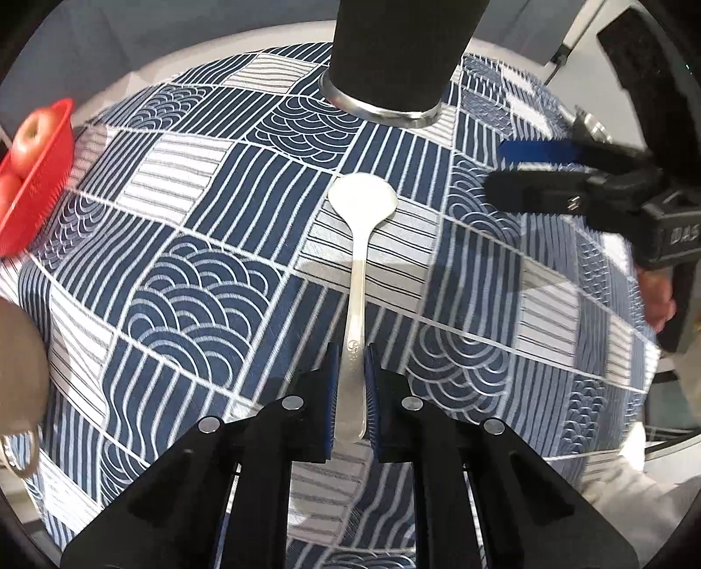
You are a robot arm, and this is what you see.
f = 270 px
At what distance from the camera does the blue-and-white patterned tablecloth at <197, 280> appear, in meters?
around 0.129 meters

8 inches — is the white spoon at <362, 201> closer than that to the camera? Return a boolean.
true

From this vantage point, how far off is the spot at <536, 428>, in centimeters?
around 13.4 centimeters

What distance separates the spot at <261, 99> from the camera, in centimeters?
around 18.0 centimeters

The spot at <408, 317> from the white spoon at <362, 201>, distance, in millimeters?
around 72 millimeters

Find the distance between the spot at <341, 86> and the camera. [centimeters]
around 17.5 centimeters

